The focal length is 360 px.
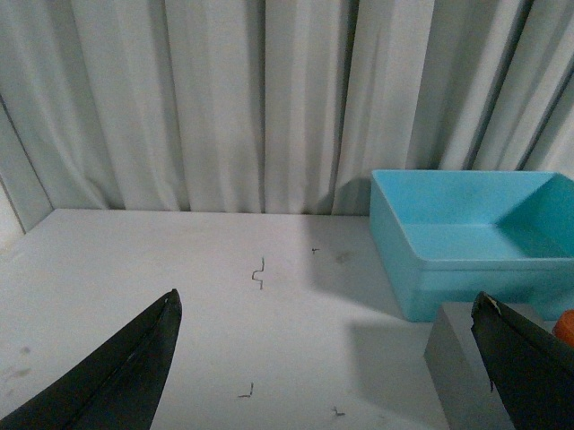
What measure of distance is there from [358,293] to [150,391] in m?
0.422

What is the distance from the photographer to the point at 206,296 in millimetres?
473

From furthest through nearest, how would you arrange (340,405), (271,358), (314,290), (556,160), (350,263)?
(556,160) → (350,263) → (314,290) → (271,358) → (340,405)

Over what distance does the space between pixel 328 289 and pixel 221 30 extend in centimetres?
37.8

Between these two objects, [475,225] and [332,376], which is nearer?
[332,376]

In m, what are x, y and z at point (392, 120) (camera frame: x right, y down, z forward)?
(0.160, -0.152, 0.542)

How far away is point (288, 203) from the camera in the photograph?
25.25 inches

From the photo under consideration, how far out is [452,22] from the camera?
0.483 m

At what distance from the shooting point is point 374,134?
0.550 meters

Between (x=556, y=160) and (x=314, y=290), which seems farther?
(x=556, y=160)

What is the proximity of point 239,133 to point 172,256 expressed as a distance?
0.217 m

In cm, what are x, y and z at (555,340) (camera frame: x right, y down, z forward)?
(6.0, 2.7, 7.9)

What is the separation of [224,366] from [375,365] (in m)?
0.162

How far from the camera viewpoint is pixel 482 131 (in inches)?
22.53

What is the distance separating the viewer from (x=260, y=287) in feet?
1.606

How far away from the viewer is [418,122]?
56.1cm

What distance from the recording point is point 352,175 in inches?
23.47

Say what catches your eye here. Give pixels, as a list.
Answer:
- round-recess cube (457, 367)
